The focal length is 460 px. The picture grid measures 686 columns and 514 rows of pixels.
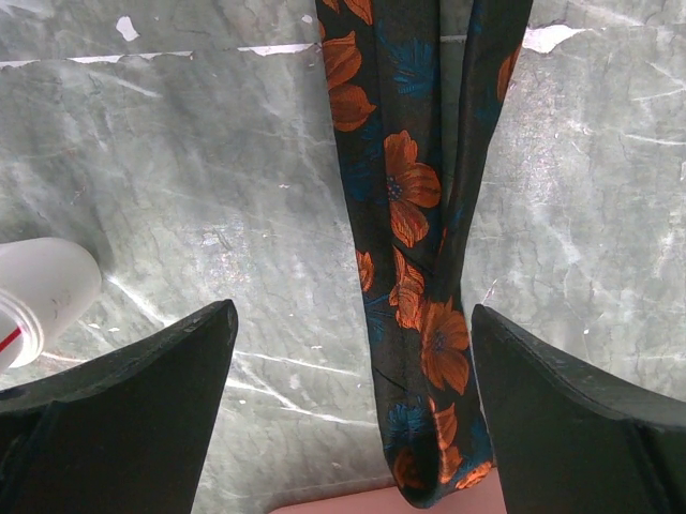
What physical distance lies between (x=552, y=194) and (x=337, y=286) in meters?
0.095

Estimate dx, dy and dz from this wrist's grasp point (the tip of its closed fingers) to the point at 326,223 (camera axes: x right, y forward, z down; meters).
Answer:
(-0.010, 0.037, -0.032)

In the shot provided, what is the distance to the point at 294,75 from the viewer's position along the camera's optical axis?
16.3cm

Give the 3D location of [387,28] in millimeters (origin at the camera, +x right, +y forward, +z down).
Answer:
(15, 151, -75)

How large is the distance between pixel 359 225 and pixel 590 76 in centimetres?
9.8

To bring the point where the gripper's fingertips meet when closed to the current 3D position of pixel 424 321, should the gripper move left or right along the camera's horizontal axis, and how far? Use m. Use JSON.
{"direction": "right", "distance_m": 0.030}

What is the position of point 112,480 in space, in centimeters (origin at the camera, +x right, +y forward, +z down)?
(-4.0, 8.2, 3.9)

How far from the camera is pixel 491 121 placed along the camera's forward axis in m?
0.161

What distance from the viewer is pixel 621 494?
59 mm

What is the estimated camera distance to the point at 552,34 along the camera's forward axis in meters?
0.152

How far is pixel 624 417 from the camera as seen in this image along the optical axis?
0.061 m

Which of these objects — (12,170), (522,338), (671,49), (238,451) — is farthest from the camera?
(238,451)

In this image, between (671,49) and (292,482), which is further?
(292,482)

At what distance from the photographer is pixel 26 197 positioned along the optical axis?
0.617 ft

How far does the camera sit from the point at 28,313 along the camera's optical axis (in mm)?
153

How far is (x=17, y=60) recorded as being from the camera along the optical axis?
166mm

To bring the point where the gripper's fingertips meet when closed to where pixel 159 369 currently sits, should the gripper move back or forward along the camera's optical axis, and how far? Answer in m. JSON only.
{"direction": "back", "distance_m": 0.051}

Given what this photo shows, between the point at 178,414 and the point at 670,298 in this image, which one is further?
the point at 670,298

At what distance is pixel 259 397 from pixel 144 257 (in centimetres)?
8.6

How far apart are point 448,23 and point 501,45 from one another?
0.063 ft

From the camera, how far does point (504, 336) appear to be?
0.366 feet

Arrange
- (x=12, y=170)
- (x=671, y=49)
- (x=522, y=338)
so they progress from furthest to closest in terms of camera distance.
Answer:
(x=12, y=170)
(x=671, y=49)
(x=522, y=338)

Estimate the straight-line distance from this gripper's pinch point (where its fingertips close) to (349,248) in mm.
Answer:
47

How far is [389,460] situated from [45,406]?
0.601 ft

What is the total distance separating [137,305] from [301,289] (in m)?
0.073

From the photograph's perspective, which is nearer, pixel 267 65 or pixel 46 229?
pixel 267 65

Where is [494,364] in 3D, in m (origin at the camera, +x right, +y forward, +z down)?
(0.040, 0.119, 0.028)
